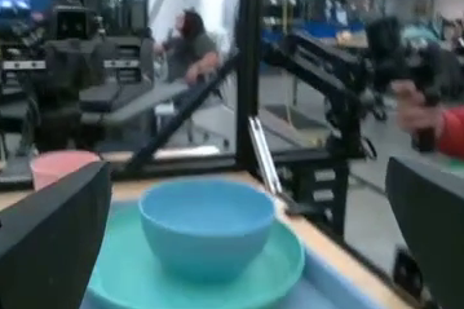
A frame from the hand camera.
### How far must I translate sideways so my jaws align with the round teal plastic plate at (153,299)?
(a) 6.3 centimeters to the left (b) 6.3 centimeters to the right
(a) 6.3 centimeters to the left

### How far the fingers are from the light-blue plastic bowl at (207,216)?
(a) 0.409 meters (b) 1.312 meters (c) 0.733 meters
(a) 0.409 meters

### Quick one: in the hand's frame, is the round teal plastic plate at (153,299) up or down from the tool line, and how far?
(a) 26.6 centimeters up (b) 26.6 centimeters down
(b) 26.6 centimeters down

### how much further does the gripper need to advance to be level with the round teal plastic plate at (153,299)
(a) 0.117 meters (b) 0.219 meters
(b) 0.219 meters

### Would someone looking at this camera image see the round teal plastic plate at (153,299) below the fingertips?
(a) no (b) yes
(b) yes

